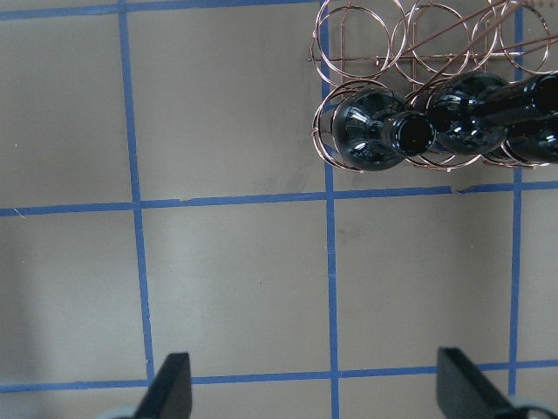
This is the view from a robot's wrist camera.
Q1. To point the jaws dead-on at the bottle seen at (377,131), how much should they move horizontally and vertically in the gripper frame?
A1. Go 6.4 centimetres right and 10.1 centimetres up.

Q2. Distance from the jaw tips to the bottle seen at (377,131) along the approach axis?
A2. 17.3 centimetres along the approach axis.

